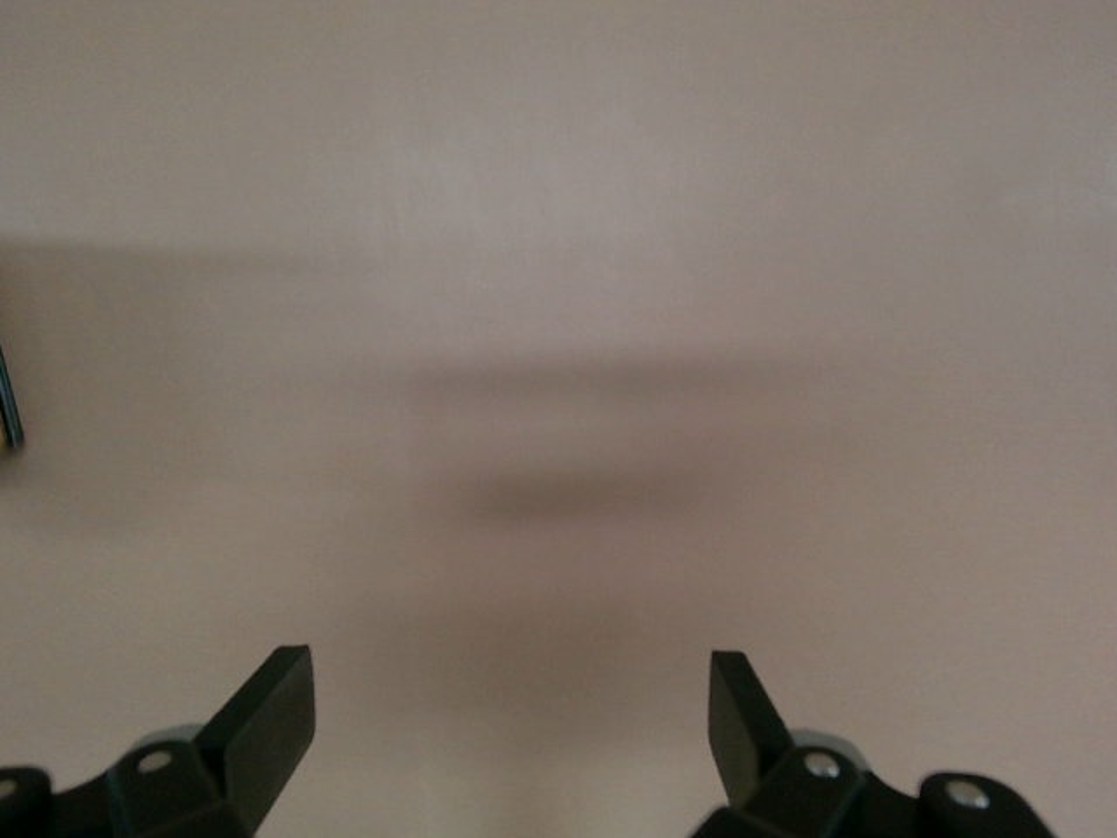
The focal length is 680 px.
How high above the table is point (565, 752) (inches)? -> Its height is 0.0 inches.
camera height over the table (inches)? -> It's 20.1 inches up.
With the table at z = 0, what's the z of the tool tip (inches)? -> The tips are 14.3 inches up.
